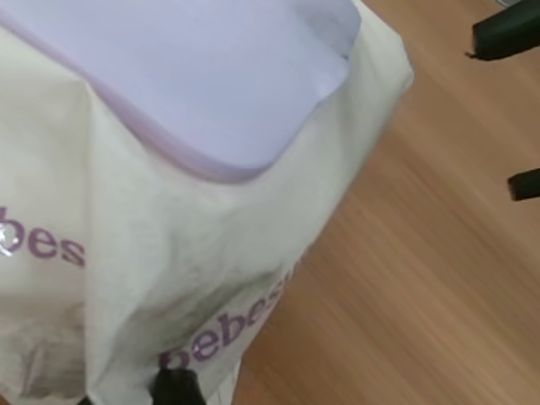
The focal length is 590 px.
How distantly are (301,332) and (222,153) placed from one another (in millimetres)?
96

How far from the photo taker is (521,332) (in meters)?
0.264

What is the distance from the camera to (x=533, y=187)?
166 mm

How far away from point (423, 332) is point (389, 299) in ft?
0.061

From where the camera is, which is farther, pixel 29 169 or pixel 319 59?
pixel 319 59

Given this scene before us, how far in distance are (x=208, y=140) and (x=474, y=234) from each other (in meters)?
0.204

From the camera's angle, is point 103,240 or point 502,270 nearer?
point 103,240

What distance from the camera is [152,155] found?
0.116m

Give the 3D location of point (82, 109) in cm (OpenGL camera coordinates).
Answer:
(-3.7, 1.8, -11.6)

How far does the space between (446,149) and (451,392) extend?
142 millimetres

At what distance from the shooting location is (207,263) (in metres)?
0.119

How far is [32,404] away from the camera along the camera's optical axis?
132mm

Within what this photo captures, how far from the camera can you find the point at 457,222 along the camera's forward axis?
287mm

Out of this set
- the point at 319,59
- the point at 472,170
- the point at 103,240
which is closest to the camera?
the point at 103,240

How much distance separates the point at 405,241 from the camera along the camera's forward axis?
10.08 inches

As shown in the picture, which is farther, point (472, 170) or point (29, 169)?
point (472, 170)

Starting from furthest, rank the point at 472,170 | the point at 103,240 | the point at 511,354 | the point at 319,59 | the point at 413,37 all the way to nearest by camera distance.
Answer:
the point at 413,37 → the point at 472,170 → the point at 511,354 → the point at 319,59 → the point at 103,240

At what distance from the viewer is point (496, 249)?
292 mm

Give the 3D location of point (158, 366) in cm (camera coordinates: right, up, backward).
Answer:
(-2.3, -3.3, -11.7)

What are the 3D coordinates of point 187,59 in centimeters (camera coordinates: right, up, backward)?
(-1.8, 3.0, -12.7)

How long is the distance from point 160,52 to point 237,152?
2.7 cm

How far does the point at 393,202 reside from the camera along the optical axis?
10.55 inches

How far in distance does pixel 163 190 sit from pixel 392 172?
186 millimetres
